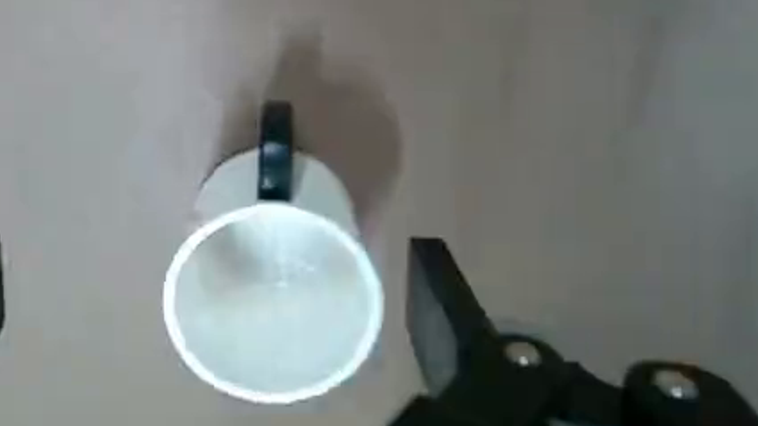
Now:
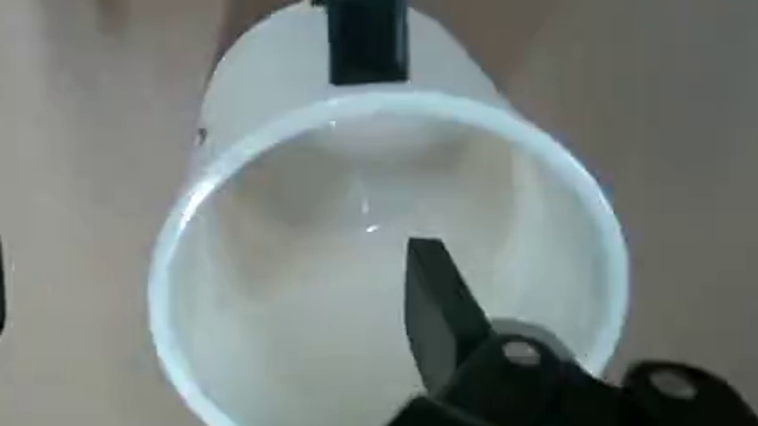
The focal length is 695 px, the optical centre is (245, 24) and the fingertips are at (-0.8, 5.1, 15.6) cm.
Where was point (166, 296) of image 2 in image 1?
[172, 298]
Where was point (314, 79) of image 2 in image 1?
[249, 194]
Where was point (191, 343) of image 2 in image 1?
[185, 325]
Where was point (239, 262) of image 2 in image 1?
[211, 284]
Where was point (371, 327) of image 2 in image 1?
[281, 325]
